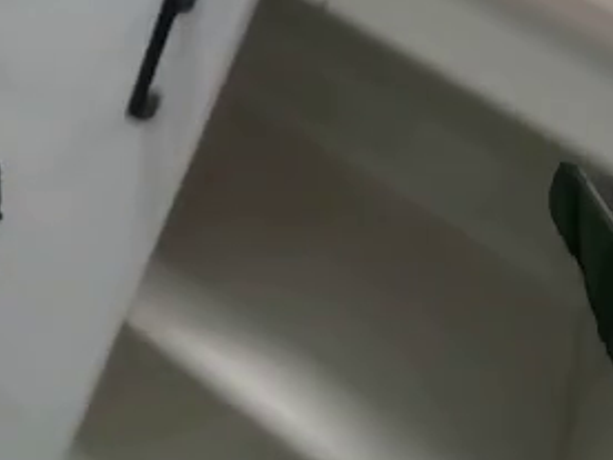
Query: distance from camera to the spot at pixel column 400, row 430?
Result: about 63.6 centimetres
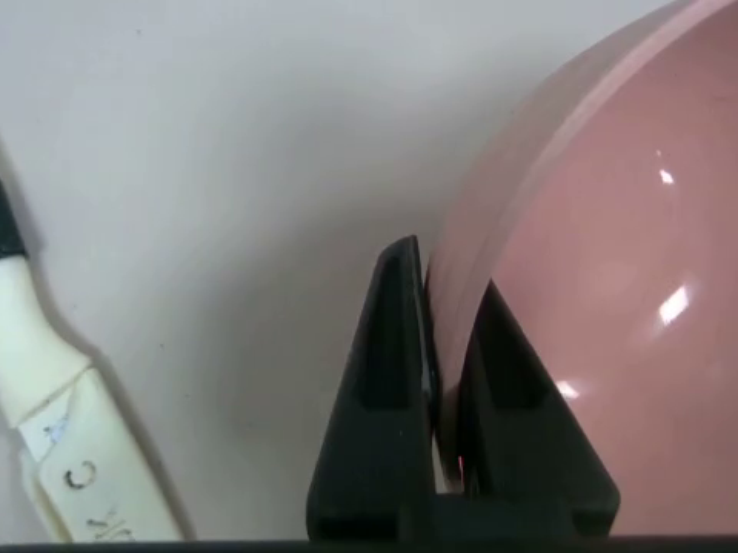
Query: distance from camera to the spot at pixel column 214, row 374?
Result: about 15.4 centimetres
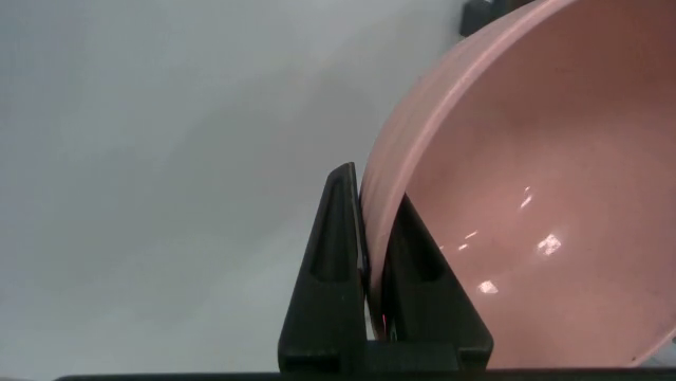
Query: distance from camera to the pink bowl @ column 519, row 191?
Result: about 15.4 centimetres
